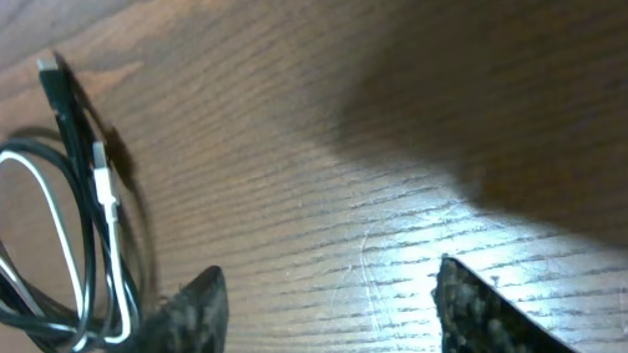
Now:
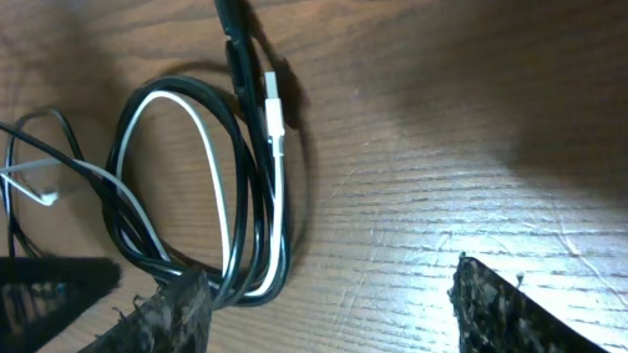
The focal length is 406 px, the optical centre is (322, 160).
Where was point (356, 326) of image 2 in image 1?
hidden
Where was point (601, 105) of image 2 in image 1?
[248, 129]
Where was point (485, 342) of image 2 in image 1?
on the gripper
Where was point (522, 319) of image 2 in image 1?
on the gripper
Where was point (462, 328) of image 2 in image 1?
on the gripper
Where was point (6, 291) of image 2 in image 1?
out of view
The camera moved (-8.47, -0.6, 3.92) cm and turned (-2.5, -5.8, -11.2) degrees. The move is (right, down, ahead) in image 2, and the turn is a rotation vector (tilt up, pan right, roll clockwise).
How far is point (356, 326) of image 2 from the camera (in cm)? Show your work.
Match in image 1: hidden, so can't triangulate
Depth ≈ 16.6 cm
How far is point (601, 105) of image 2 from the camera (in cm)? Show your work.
Match in image 1: (248, 129)
Lens distortion: small
With the camera's turn undone = (248, 129) rotated by (2.5, 5.8, 11.2) degrees = (298, 102)
Shift in x = 298 − 601 = -303 px
Pixels from centre = 298 − 322 = -24 px
Depth = (focal length × move right − pixels from centre × move ahead) / shift = (406 × (-8.47) − (-24) × 3.92) / (-303) = (-3438.82 − (-94.08)) / (-303) = -3344.74 / (-303) = 11.0 cm
